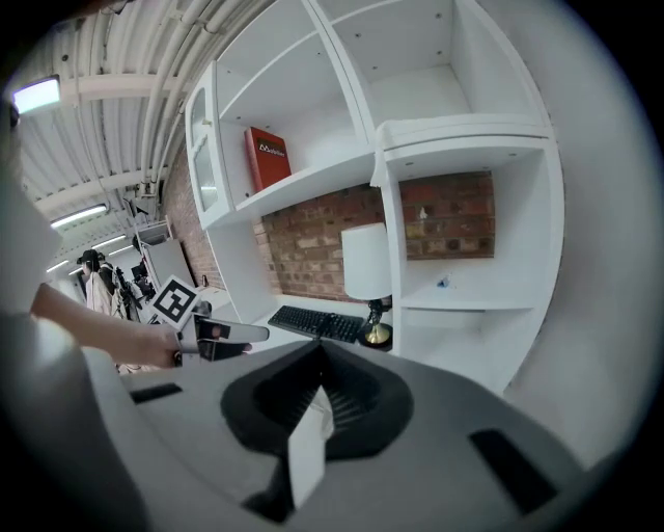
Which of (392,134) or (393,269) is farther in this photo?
(393,269)

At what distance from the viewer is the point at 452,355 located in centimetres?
33.4

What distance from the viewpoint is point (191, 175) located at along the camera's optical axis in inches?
19.06

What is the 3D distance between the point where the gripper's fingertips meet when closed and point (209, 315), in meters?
0.240

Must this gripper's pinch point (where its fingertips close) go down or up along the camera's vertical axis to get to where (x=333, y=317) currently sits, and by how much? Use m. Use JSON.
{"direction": "down", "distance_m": 0.158}

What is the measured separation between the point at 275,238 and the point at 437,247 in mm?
734

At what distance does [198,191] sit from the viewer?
0.491 metres

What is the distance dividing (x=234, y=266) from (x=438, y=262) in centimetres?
79.8

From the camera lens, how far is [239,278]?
701 mm

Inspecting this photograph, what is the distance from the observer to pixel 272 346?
57.1 cm

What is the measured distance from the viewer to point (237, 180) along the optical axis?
41.1 centimetres

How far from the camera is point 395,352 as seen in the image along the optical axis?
0.998ft

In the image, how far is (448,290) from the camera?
249 mm

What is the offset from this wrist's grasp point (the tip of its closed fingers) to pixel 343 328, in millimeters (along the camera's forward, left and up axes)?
(444, -72, -179)

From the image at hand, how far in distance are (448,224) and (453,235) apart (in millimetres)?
37

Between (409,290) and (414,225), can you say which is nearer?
(409,290)

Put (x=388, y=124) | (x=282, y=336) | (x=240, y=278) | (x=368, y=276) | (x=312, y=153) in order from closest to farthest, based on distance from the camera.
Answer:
(x=388, y=124) → (x=368, y=276) → (x=312, y=153) → (x=282, y=336) → (x=240, y=278)

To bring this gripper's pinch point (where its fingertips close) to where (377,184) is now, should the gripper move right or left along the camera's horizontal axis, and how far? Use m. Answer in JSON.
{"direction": "right", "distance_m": 0.083}

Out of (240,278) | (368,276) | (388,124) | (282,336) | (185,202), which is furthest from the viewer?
(185,202)

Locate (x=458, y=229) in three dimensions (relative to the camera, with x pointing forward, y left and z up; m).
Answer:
(0.397, -0.408, 0.113)

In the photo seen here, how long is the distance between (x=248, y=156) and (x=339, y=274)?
565 millimetres

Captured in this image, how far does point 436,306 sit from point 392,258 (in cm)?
11.4

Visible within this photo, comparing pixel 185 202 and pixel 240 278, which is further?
pixel 185 202

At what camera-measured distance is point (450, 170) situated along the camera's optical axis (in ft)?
0.923

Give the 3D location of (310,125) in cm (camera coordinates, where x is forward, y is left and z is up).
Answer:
(44.3, 5.4, 49.4)

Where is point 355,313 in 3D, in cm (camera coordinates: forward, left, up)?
(60.8, -11.6, -19.1)

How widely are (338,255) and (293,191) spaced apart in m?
0.344
